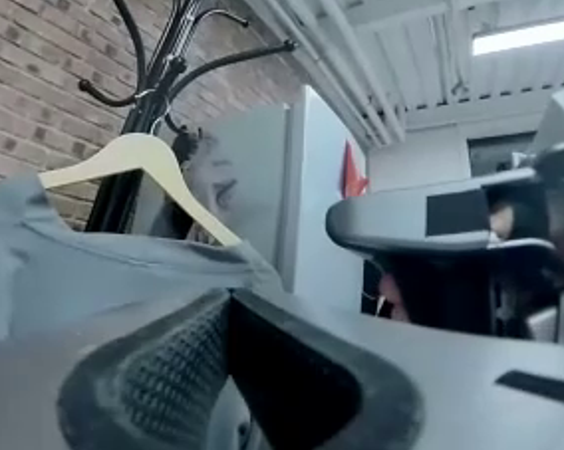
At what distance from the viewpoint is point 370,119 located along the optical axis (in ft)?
9.329

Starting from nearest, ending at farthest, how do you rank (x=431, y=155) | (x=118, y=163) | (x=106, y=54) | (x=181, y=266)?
(x=118, y=163)
(x=181, y=266)
(x=106, y=54)
(x=431, y=155)

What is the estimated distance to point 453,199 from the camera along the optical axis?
142 millimetres

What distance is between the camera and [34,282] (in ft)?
0.833

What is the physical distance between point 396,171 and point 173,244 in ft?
11.604

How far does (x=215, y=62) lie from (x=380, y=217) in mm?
410

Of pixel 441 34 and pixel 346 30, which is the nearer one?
pixel 346 30

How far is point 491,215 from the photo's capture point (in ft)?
0.451

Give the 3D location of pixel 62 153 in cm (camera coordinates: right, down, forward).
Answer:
(-62.7, -17.7, 70.2)

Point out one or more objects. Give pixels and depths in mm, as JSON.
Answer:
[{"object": "garment", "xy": [12, 246], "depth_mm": 238}]

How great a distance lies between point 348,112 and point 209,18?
1.841 meters

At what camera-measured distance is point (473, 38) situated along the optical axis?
164.0 cm

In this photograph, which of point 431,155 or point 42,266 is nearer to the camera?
point 42,266

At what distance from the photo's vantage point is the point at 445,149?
3.282 meters

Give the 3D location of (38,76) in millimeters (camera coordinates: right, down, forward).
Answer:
(-678, -385, 593)

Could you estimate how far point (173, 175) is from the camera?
14.26 inches

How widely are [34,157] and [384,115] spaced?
309.7 cm

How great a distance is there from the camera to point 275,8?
1.413m
